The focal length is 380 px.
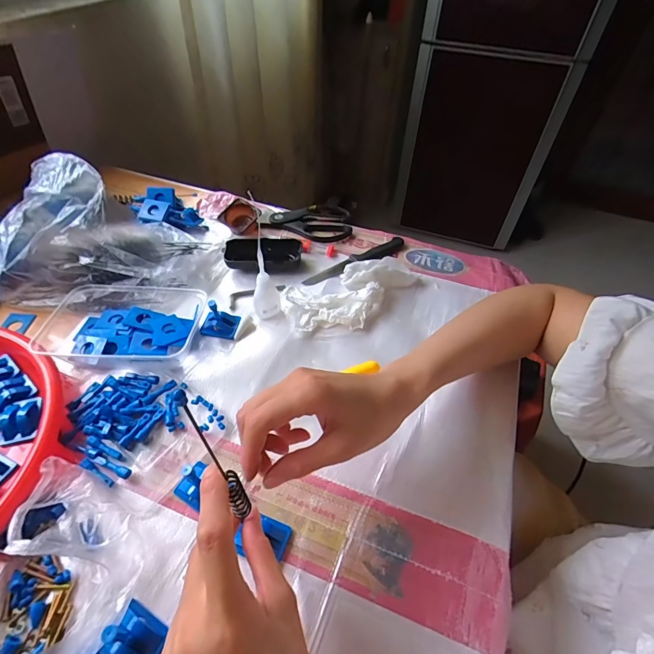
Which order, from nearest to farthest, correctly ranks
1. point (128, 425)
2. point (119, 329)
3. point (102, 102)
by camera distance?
point (128, 425)
point (119, 329)
point (102, 102)

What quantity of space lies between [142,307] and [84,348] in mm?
87

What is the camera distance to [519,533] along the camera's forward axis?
429 millimetres

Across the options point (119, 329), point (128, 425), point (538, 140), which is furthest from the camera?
point (538, 140)

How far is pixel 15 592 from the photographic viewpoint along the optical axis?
0.29 m

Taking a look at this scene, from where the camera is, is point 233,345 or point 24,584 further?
point 233,345

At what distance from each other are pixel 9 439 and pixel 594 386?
0.54 metres

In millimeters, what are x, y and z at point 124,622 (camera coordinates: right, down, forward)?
(-145, 212, 271)

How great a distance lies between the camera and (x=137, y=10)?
87.3cm

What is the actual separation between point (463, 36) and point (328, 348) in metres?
2.01

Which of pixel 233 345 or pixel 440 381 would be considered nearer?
pixel 440 381

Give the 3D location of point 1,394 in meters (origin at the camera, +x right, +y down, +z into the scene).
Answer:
(-0.333, 0.070, 0.386)

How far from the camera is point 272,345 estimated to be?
0.46 metres

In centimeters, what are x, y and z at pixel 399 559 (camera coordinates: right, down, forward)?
(6.0, 19.1, 30.9)

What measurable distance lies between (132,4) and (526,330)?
109.5 cm

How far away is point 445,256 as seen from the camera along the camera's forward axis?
581 mm

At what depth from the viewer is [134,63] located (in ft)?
3.24

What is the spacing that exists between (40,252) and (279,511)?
0.41m

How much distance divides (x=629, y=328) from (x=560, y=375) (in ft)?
0.21

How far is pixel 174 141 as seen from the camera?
3.809 feet

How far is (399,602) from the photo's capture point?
0.29m

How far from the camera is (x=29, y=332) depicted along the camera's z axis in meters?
0.48

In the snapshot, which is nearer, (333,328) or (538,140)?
(333,328)
